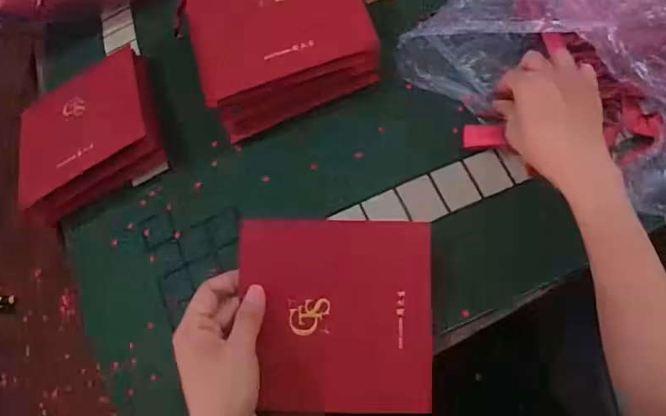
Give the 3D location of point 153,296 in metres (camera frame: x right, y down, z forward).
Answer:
(-0.151, 0.068, 0.409)

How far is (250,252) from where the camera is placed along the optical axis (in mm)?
380

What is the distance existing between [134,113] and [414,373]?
0.318m

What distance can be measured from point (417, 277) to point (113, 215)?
28.1 centimetres

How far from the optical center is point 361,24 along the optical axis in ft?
1.417

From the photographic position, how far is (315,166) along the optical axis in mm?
440

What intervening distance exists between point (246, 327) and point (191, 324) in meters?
0.039

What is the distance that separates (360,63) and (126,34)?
0.288 m

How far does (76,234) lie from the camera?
449 mm

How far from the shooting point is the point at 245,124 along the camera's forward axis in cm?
45.1

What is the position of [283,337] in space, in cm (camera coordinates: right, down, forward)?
(-3.7, 9.2, 36.4)

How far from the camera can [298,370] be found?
0.356 meters

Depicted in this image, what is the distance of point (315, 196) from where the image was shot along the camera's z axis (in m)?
0.428

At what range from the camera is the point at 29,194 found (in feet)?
1.383

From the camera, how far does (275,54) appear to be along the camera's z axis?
418 millimetres

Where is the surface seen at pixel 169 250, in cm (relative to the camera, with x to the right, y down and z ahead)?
(-14.1, 3.1, 42.6)
